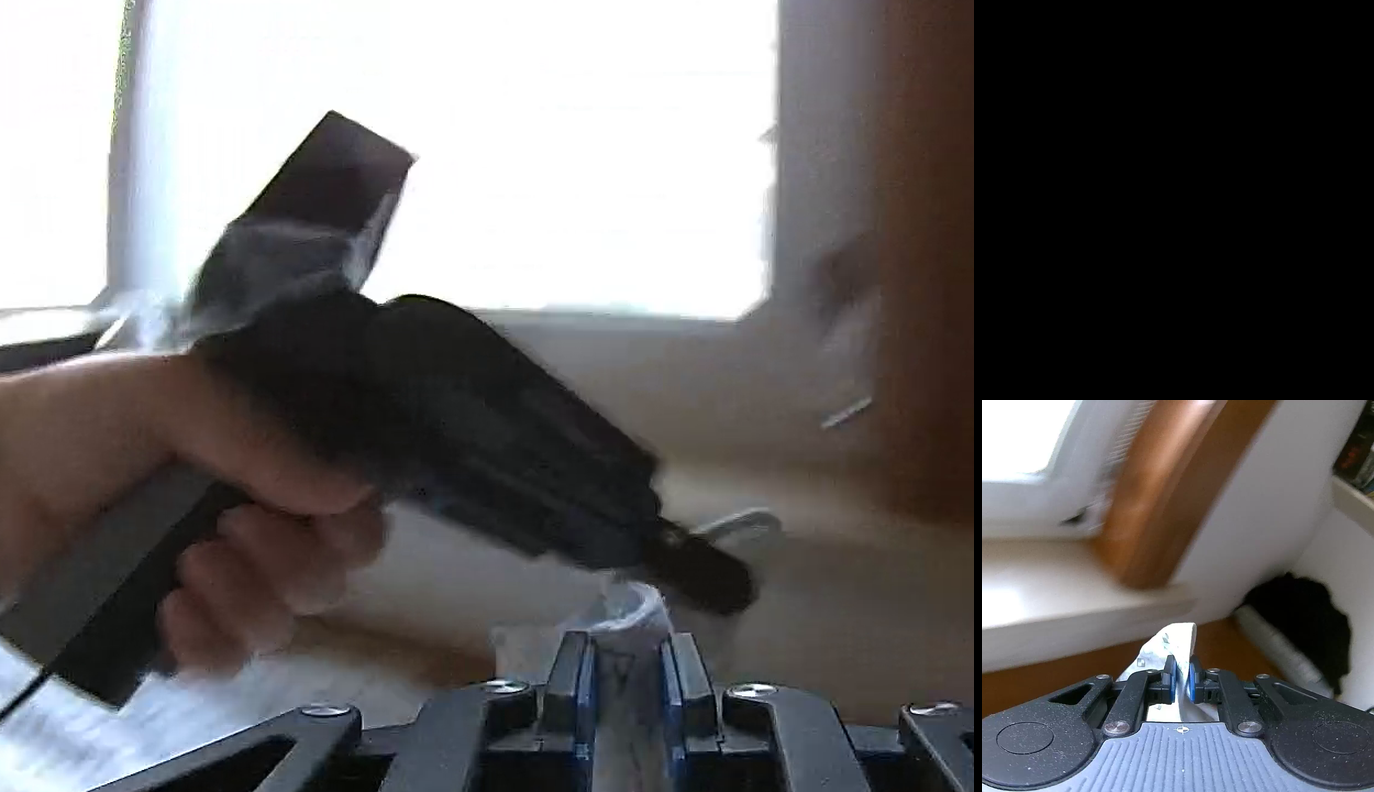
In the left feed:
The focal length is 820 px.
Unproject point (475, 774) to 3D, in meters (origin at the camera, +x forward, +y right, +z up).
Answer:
(0.076, -0.002, -0.037)

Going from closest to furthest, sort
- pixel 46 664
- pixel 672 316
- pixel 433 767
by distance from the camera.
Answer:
pixel 433 767, pixel 46 664, pixel 672 316

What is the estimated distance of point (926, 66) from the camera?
0.916 feet

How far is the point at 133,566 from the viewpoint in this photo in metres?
0.201

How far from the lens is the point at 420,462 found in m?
0.195

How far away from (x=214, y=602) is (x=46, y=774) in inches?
8.69

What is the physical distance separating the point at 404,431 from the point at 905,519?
23.4cm

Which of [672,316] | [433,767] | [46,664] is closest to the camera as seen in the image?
[433,767]

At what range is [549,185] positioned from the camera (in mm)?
513

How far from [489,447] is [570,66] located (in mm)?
382

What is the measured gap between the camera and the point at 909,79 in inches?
11.12

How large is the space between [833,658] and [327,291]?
0.920 ft

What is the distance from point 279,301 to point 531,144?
0.350 metres

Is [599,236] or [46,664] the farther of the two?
[599,236]

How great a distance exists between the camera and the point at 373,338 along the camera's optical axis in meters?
0.197

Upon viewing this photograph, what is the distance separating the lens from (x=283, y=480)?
20.7cm

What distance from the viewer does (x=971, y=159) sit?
279mm

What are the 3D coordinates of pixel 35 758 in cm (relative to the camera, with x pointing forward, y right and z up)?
(33.7, -23.4, -16.9)

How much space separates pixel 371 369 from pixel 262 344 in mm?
32

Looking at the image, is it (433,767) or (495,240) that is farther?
(495,240)

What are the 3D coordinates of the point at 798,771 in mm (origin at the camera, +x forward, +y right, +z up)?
(69, 29, -36)

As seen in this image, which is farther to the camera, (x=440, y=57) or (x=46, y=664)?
(x=440, y=57)

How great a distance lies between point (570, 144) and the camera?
50.2 centimetres
